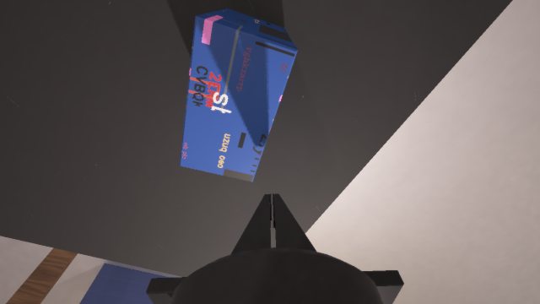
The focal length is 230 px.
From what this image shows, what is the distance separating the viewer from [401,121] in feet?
0.77

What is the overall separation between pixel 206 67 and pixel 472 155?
64.87 inches

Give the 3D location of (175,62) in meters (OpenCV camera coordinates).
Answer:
(-0.083, -0.078, 0.202)

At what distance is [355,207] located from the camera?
149.9cm

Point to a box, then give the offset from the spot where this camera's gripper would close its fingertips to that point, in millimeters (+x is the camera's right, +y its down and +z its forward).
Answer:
[233, 91], offset (-20, -58, -22)

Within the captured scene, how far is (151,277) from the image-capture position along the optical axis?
6.196 ft

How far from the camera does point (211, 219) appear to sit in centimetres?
31.7

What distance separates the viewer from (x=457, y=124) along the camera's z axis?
3.839 ft

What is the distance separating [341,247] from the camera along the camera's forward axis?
5.694 feet

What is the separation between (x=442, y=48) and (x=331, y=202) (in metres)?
0.20

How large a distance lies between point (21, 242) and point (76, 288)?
665 mm

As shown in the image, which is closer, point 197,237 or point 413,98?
point 413,98

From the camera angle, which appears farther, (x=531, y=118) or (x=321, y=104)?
(x=531, y=118)

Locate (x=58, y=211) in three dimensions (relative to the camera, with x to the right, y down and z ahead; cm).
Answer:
(-28.0, 7.9, 30.5)

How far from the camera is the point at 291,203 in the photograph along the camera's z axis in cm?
30.1

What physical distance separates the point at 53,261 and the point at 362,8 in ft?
5.37

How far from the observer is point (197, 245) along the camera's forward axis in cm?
34.8

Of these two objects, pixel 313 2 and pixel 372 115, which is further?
pixel 372 115
